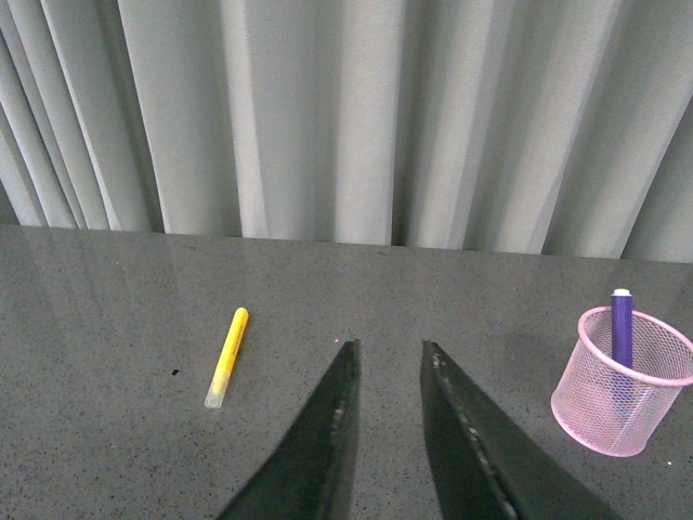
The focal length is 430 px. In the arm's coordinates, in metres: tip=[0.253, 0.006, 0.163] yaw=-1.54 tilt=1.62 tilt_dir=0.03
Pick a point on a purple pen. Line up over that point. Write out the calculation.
Purple pen: pixel (622, 300)
Going straight down, the gripper lands: below the image
Gap right in the image ≈ 0.231 m
Gap up in the image ≈ 0.233 m
Image right, in the arm's axes = (cos(yaw), sin(yaw)) = (cos(-1.54), sin(-1.54)) = (0.031, -1.000)
Image up, in the arm's axes = (-sin(yaw), cos(yaw)) = (1.000, 0.031)
Move = gap right * image right + gap up * image up = 0.231 * (0.031, -1.000) + 0.233 * (1.000, 0.031) = (0.240, -0.224) m
Goal = tip + move = (0.253, 0.006) + (0.240, -0.224) = (0.493, -0.218) m
Length of the move = sqrt(0.240^2 + (-0.224)^2) = 0.328 m
Already lined up (within 0.02 m)? 0.328 >= 0.02, so no
